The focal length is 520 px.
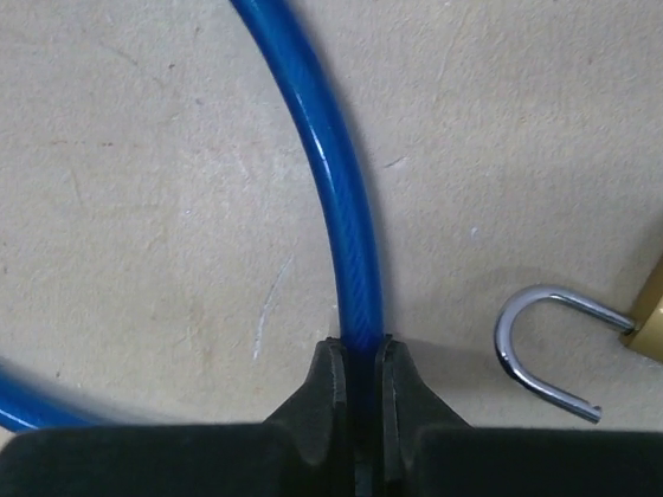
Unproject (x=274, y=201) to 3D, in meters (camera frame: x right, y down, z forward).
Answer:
(-0.016, -0.013, 0.150)

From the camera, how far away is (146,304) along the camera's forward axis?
0.166 m

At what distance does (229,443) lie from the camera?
0.034 meters

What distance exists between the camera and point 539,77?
0.127 meters

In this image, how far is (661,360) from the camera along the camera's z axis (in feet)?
0.422

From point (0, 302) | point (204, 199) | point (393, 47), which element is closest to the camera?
point (393, 47)

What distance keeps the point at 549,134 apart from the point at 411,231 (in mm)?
45

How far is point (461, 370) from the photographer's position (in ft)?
0.493

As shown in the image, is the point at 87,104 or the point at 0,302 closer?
the point at 87,104

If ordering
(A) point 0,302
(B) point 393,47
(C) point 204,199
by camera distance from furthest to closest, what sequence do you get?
(A) point 0,302, (C) point 204,199, (B) point 393,47

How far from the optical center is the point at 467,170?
0.137 m

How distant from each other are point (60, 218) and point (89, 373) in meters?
0.052

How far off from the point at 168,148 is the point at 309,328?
6.7 centimetres

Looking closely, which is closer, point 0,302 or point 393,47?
point 393,47

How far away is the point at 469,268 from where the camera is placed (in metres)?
0.143

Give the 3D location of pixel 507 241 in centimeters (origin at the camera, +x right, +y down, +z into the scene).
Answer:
(4.9, -0.2, 13.9)

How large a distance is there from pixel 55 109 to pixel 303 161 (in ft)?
0.247

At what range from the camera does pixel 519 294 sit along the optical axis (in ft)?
0.464

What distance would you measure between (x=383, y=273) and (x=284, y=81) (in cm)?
5.9

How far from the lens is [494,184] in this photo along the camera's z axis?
0.136 metres

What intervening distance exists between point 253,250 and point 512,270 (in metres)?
0.075

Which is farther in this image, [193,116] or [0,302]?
[0,302]

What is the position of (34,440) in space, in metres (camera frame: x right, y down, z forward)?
(-0.020, 0.013, 0.036)
